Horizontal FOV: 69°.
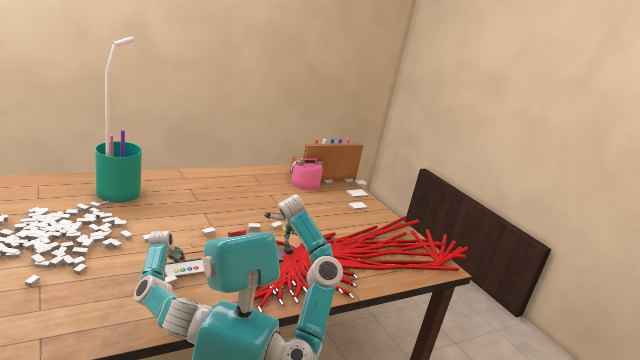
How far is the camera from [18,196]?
1928 millimetres

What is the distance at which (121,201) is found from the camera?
79.56 inches

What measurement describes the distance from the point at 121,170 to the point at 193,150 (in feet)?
4.865

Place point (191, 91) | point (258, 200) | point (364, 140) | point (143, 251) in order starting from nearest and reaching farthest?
1. point (143, 251)
2. point (258, 200)
3. point (191, 91)
4. point (364, 140)

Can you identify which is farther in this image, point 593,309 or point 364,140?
point 364,140

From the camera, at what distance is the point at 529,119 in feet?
9.669

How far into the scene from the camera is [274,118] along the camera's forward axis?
3636mm

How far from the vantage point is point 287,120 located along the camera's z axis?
369.9 centimetres

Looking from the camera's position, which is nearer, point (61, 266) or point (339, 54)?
point (61, 266)

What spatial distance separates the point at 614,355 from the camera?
2.569 meters

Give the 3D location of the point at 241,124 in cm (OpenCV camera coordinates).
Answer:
(-59.2, -41.8, 352.4)

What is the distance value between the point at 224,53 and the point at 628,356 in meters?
3.030

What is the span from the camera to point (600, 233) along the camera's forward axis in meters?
2.601

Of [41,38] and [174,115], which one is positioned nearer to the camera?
[41,38]

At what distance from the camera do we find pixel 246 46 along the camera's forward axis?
3280mm

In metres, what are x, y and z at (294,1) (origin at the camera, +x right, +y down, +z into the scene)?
(-0.180, -1.261, 3.303)

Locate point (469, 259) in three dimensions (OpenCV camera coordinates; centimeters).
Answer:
(107.2, 57.0, 335.3)

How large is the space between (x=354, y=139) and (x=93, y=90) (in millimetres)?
2095

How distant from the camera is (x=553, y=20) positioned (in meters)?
2.776

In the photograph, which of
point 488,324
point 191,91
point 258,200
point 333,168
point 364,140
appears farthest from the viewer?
point 364,140

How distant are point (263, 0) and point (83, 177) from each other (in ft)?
5.713

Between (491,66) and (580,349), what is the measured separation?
6.076 feet

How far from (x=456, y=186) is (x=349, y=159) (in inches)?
48.45
